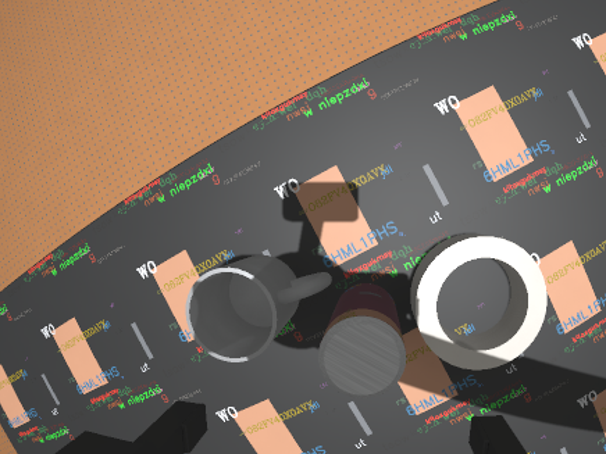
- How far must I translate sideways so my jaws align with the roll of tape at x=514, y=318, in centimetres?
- 13.5 centimetres to the right, approximately.
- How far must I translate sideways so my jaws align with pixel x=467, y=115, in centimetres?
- 9.9 centimetres to the right, approximately.
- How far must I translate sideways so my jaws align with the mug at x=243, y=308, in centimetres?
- 10.3 centimetres to the left, approximately.
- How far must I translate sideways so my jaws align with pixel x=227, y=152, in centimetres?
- 11.9 centimetres to the left, approximately.
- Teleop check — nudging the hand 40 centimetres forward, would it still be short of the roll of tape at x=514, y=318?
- No
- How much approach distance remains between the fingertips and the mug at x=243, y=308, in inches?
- 9.9 inches ahead.
